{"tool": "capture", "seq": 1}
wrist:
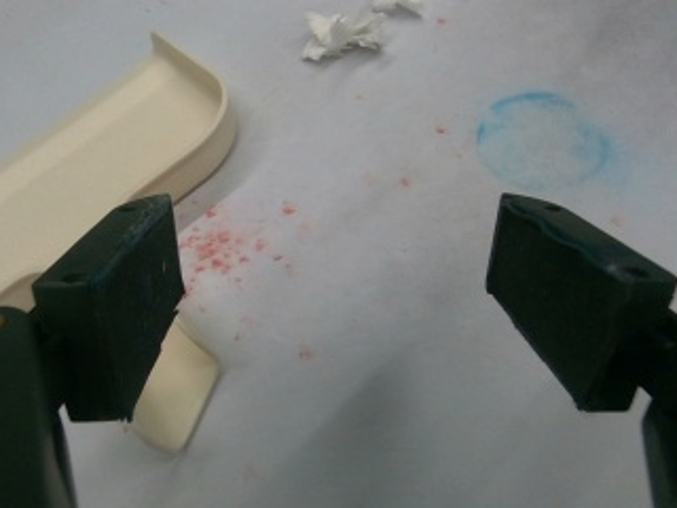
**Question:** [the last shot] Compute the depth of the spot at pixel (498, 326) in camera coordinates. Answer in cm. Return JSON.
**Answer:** {"estimate_cm": 14.3}

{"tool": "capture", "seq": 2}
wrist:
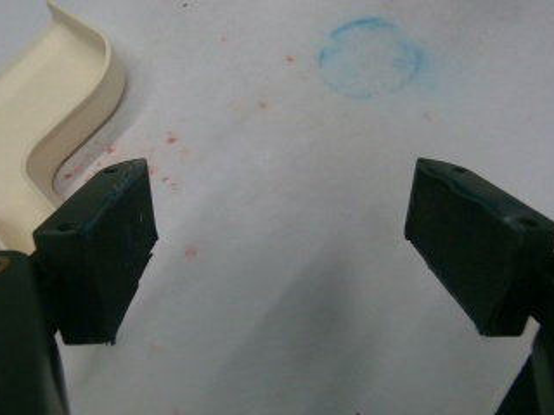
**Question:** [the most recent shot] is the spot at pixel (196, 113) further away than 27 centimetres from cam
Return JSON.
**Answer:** {"estimate": false}

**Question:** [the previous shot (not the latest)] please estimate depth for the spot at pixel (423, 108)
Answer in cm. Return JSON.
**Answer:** {"estimate_cm": 19.5}

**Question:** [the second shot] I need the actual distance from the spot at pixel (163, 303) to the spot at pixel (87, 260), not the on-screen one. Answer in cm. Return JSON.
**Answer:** {"estimate_cm": 7.3}

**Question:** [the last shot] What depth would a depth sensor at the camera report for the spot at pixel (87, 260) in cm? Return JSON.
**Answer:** {"estimate_cm": 7.4}

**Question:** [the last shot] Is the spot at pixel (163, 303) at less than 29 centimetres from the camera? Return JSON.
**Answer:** {"estimate": true}

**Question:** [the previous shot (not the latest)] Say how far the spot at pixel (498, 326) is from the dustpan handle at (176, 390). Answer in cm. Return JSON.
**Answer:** {"estimate_cm": 10.4}

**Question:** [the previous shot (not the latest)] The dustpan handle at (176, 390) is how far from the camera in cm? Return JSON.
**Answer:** {"estimate_cm": 14.6}

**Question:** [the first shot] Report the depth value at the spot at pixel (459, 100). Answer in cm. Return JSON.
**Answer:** {"estimate_cm": 19.4}

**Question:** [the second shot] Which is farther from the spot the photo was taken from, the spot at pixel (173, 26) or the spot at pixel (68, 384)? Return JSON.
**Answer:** {"estimate": "spot at pixel (173, 26)"}

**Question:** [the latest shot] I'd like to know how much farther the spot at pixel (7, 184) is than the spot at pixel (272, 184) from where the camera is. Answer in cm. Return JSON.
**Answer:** {"estimate_cm": 3.0}

